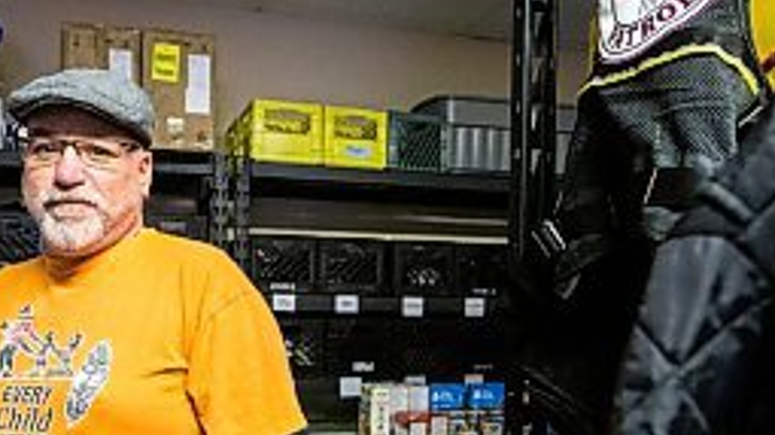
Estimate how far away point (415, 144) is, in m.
2.783
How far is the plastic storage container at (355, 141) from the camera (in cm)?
269.1
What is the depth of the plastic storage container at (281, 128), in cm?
263.7
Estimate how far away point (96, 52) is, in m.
2.488
